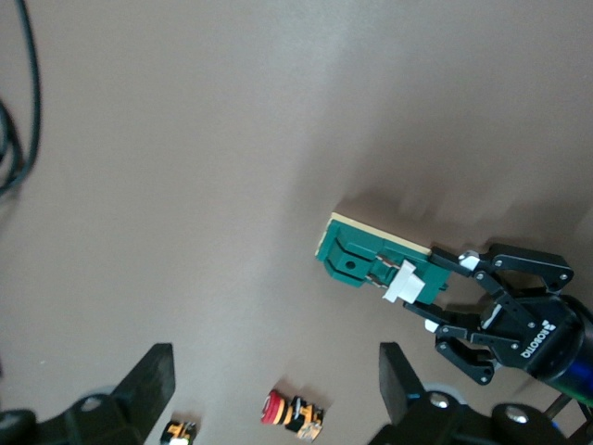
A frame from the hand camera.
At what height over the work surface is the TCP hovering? 200 millimetres
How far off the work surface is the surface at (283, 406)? 16 millimetres
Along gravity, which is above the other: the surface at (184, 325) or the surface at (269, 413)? the surface at (269, 413)
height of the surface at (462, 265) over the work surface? 34 millimetres
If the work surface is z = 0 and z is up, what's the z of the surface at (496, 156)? 0 millimetres
